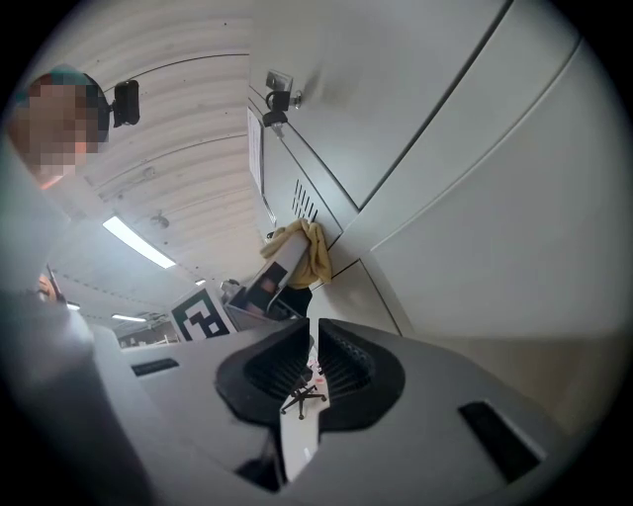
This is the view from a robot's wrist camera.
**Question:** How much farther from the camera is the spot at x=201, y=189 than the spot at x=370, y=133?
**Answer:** Approx. 50.2in.

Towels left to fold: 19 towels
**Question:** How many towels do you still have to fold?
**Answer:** You have told me there are 19 towels left to fold.

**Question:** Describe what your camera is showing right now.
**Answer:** A fisheye view past dark gripper fingers shows pale cabinets with a lock, a yellowish cloth, a black-and-white square marker, a person at the left edge and a curved, ridged ceiling with strip lights.

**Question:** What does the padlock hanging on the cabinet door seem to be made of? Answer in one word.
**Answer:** Metal

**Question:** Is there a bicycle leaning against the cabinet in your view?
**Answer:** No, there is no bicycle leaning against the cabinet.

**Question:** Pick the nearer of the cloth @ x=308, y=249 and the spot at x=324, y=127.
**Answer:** The spot at x=324, y=127.

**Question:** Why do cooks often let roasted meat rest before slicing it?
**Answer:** Resting helps the meat hold on to more of its juices when it is cut.

